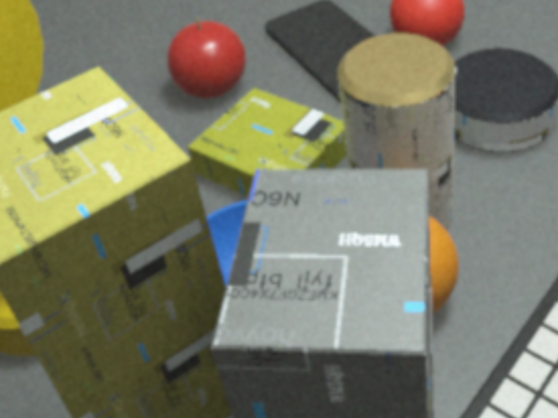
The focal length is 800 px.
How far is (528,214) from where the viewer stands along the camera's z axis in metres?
0.509

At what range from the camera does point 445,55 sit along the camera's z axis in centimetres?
43.6

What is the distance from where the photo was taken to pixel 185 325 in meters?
0.312

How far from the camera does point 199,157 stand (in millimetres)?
558

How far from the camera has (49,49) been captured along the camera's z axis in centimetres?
71.8

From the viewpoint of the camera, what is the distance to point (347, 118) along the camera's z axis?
1.472ft

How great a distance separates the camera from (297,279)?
241 mm
